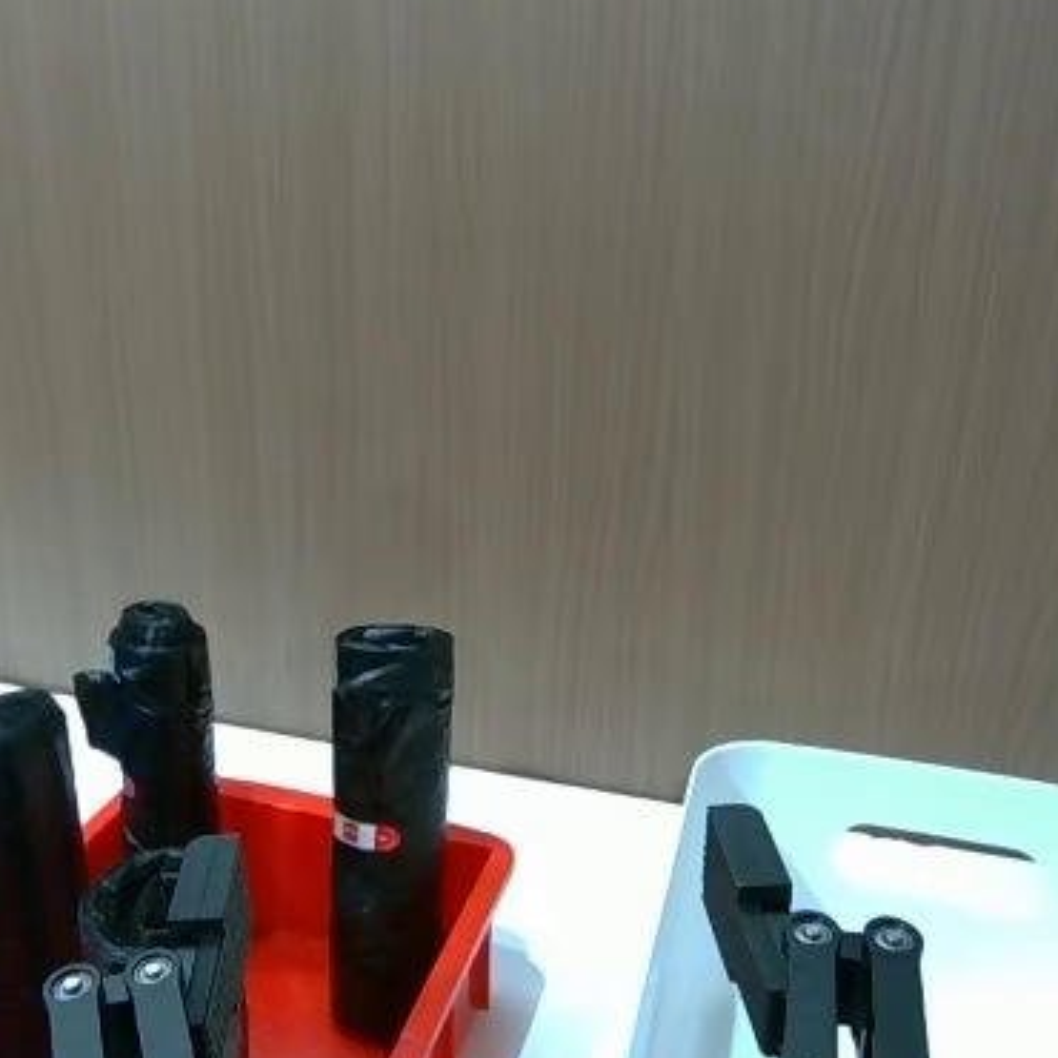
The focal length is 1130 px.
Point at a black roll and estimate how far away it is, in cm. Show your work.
Pixel: (393, 670)
Edges: (335, 833), (441, 833)
Size in the image = 441 - 335 = 106 px
Real size ~ 4.0 cm
Distance = focal length * real size / size in the image = 1130 * 4.0 / 106 = 42.6 cm
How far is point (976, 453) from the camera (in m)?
0.519
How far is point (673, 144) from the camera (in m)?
0.519
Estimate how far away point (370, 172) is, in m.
0.566
